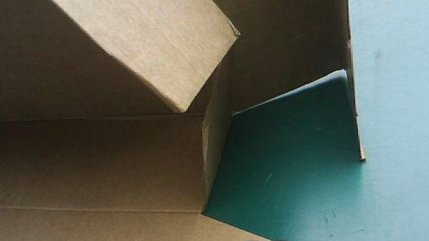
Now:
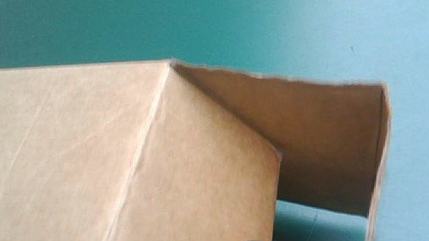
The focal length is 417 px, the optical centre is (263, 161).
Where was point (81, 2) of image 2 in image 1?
out of view
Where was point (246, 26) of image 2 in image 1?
out of view
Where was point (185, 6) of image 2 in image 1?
out of view
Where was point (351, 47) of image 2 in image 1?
out of view
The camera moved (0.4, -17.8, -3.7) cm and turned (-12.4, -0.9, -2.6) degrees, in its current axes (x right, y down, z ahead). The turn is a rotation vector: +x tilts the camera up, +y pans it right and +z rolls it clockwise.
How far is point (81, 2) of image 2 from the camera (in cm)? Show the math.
Match in image 1: out of view, so can't triangulate
Depth ≈ 55.3 cm
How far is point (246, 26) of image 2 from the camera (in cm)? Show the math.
Match in image 1: out of view, so can't triangulate
Depth ≈ 47.8 cm
